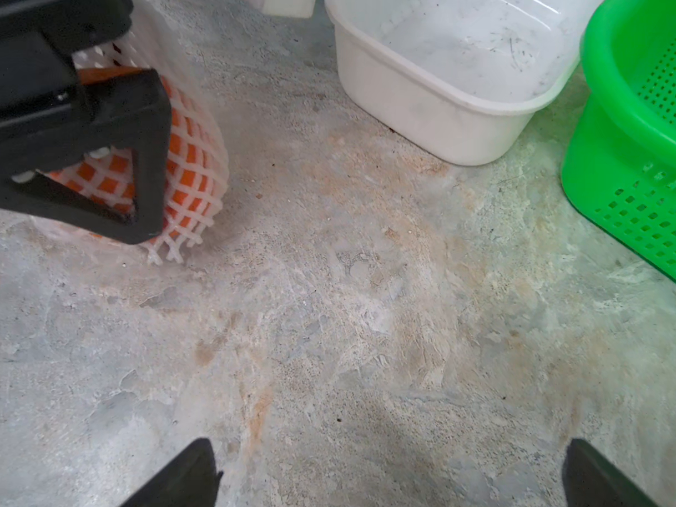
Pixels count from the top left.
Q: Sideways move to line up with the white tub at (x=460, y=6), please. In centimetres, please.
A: Approximately 6.9cm right.
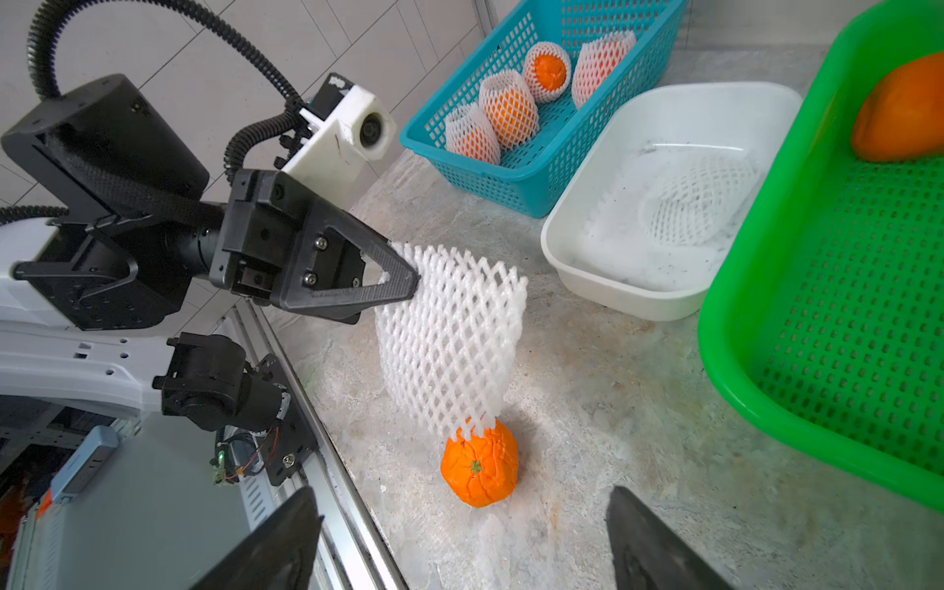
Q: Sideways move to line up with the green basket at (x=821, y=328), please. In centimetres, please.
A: Approximately 28.9cm right.
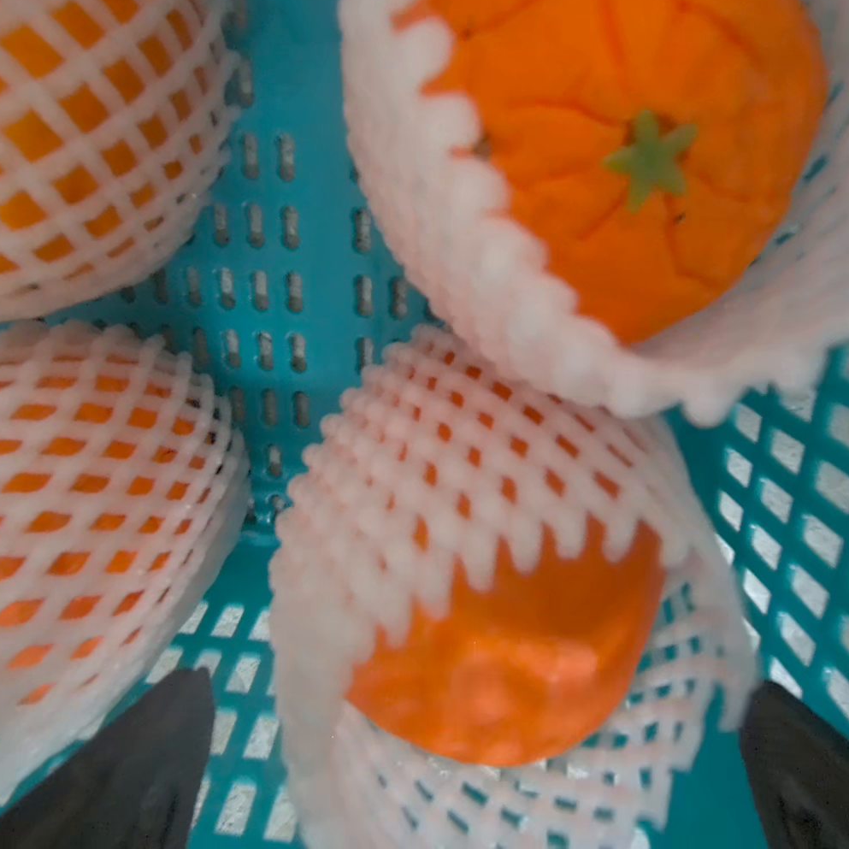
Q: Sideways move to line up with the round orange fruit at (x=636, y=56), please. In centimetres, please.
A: Approximately 1.8cm right.
